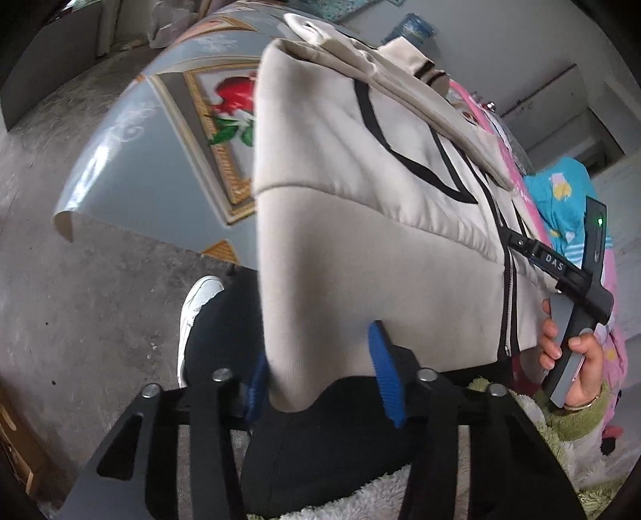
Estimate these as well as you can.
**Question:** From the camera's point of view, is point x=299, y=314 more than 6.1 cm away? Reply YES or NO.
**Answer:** YES.

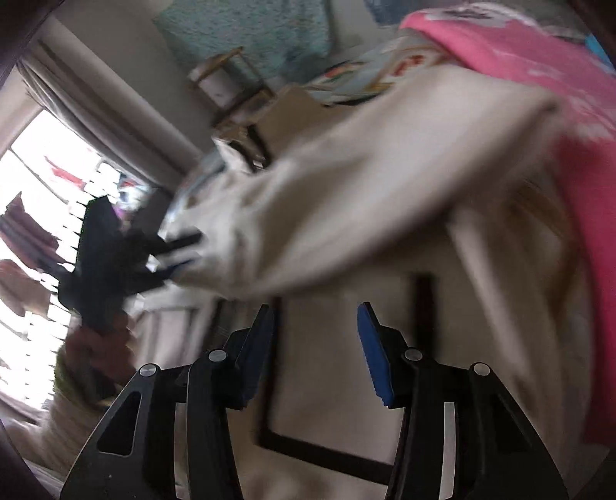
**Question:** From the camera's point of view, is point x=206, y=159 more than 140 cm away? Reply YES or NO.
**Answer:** NO.

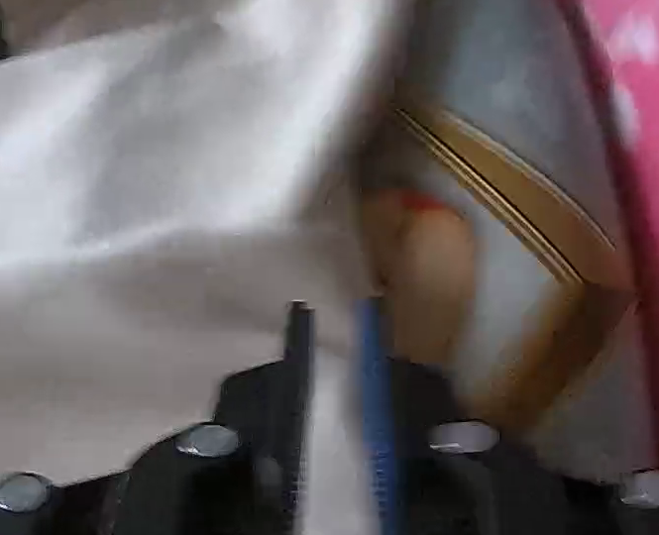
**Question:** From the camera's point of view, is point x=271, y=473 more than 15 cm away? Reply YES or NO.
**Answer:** NO.

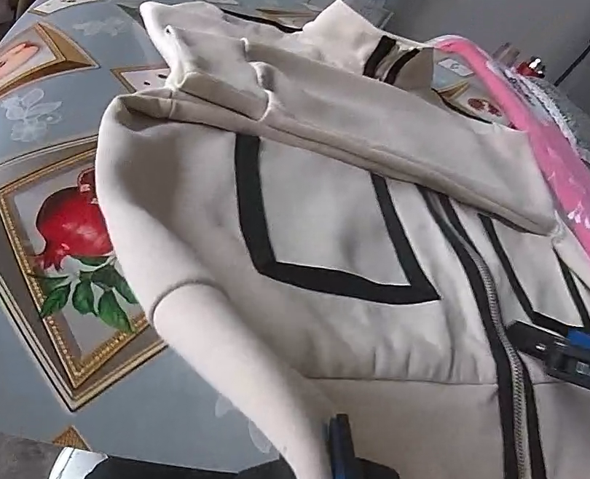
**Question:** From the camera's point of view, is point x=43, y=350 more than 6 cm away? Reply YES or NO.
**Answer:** YES.

